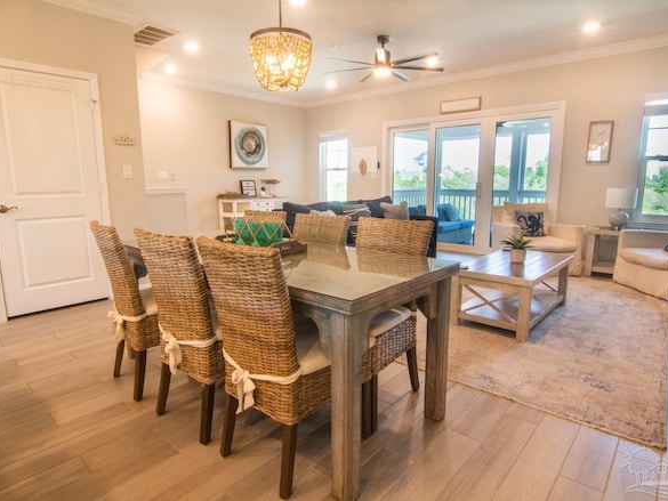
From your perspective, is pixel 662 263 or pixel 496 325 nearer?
pixel 496 325

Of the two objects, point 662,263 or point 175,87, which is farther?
point 175,87

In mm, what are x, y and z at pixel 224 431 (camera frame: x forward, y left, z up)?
(1690, 463, -768)

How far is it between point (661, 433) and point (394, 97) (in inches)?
230

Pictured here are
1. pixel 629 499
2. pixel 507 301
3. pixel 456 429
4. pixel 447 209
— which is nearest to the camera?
pixel 629 499

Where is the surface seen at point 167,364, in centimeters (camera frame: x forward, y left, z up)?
(191, 79, -54)

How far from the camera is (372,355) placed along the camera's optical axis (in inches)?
65.3

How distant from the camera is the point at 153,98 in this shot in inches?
224

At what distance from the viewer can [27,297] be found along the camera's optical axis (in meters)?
3.47

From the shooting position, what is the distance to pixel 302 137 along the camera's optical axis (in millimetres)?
7807

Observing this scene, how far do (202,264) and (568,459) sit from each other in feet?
5.59

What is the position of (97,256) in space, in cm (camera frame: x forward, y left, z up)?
(380, 223, -5)

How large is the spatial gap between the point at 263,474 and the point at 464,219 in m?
5.40

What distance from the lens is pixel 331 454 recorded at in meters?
1.56

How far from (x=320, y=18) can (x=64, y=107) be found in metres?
2.43

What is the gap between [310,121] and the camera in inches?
306

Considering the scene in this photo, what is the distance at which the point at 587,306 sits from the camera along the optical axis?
3.59m

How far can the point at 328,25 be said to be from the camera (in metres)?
3.98

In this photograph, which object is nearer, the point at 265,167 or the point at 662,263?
the point at 662,263

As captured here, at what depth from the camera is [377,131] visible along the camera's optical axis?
6808mm

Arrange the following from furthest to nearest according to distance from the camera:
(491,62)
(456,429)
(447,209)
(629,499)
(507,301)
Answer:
(447,209) > (491,62) > (507,301) > (456,429) > (629,499)

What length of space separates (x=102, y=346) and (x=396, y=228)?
88.2 inches

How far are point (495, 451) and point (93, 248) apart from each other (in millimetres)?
3710
